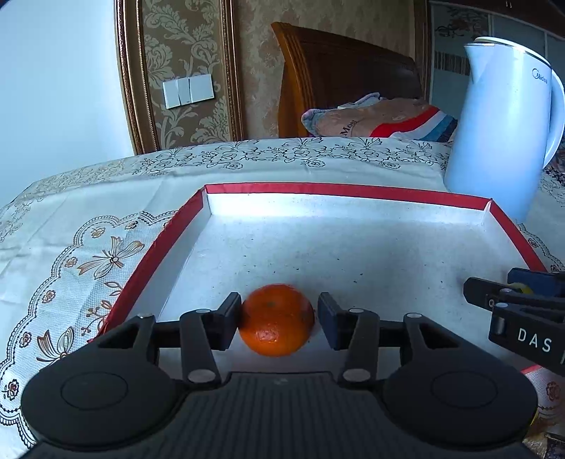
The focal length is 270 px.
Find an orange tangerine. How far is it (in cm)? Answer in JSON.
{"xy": [276, 320], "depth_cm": 13.2}
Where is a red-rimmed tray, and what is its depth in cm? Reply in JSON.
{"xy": [339, 191], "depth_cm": 24.6}
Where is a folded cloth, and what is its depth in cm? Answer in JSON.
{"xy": [381, 118], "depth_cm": 99.1}
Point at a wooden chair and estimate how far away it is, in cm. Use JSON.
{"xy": [339, 78], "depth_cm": 110.8}
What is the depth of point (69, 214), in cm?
29.8
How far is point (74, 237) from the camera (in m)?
0.25
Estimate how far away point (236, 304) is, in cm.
13.8
